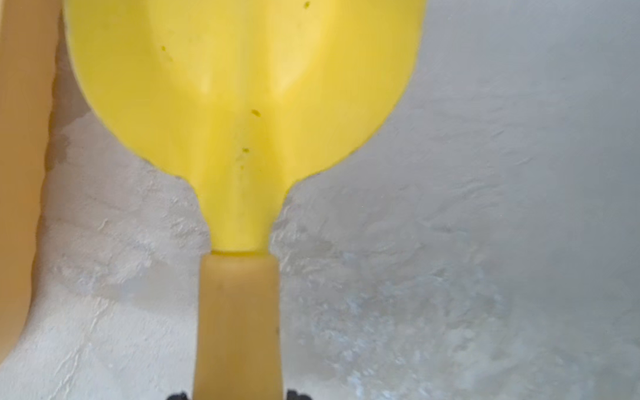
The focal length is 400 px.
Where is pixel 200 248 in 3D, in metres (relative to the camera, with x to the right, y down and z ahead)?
(-0.056, 0.021, 0.176)

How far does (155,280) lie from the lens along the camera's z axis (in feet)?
0.556

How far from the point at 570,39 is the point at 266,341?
0.745 ft

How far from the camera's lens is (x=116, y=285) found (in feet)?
0.542

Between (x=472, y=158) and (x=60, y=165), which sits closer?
(x=60, y=165)

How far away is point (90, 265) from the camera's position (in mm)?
164

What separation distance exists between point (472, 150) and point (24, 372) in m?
0.229

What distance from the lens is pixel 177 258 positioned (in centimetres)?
17.3

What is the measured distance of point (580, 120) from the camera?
22.6cm

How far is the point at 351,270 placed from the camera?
0.191 m

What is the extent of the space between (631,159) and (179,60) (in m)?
0.226

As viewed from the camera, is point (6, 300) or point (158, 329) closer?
point (6, 300)

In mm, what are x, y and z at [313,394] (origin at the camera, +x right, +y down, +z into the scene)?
(-4, 80, 179)

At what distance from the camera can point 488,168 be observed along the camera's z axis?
213 millimetres

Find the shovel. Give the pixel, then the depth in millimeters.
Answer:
[241, 28], 94 millimeters

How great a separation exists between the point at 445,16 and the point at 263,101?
160mm

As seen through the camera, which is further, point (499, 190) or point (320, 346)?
point (499, 190)

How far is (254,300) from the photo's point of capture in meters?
0.083
